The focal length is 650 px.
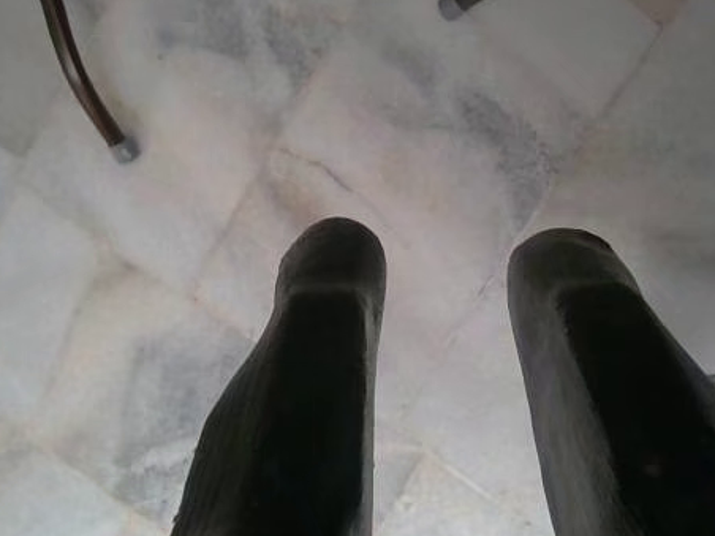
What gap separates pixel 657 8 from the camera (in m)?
0.64

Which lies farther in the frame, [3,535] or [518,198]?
[3,535]

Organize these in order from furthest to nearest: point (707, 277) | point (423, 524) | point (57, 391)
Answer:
point (57, 391) > point (423, 524) > point (707, 277)

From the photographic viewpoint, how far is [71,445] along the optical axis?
802 millimetres

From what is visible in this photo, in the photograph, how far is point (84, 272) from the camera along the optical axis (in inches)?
31.01

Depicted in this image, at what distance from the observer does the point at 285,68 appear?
72.1 cm

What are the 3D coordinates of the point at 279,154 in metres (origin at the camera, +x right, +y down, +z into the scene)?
(-0.087, -0.127, 0.722)

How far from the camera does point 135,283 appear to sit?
771mm

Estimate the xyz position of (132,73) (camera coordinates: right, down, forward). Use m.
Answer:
(-0.264, -0.228, 0.762)

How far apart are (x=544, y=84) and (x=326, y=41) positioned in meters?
0.24

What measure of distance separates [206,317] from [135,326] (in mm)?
90

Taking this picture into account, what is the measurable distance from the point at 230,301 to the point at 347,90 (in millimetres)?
268

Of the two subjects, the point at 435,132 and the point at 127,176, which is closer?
the point at 435,132

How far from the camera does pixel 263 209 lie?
727 millimetres

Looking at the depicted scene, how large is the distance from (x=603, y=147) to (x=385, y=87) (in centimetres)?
24.1

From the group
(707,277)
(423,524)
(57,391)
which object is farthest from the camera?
(57,391)

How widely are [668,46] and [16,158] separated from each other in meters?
0.76

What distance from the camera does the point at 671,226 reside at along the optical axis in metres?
0.63

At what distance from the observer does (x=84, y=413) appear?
2.611 feet

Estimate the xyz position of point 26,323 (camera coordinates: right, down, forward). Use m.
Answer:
(-0.398, 0.065, 0.811)

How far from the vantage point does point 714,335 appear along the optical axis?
62.2 centimetres

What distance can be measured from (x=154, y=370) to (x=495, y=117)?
0.48 m

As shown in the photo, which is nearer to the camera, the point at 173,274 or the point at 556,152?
the point at 556,152
